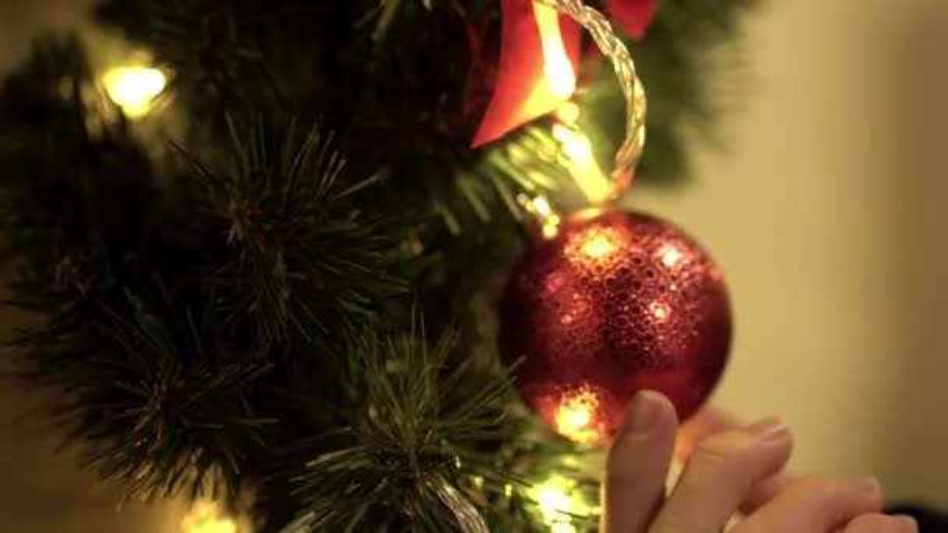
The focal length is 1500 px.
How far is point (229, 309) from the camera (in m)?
0.37
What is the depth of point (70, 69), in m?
0.43
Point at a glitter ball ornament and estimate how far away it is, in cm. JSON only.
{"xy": [613, 320], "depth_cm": 38.3}
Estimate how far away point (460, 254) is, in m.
0.44
